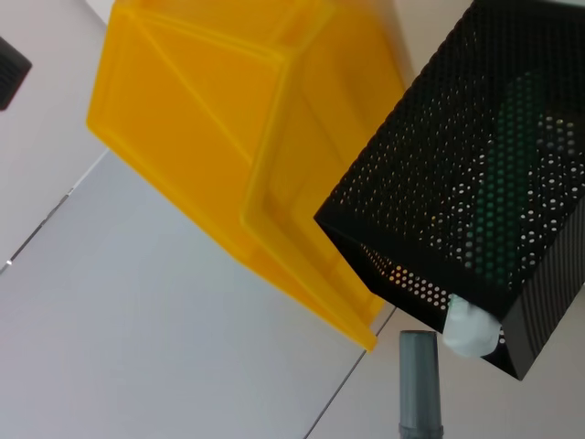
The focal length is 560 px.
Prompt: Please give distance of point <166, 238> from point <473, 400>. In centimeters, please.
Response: 32.2 centimeters.

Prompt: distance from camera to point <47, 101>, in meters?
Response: 0.593 meters.

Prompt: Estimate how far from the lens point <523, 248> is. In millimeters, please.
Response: 159 millimeters.

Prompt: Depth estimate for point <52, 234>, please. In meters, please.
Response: 0.629 meters.

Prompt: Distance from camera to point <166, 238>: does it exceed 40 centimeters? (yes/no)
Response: Yes.

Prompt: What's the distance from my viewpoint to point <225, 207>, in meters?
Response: 0.407 meters.

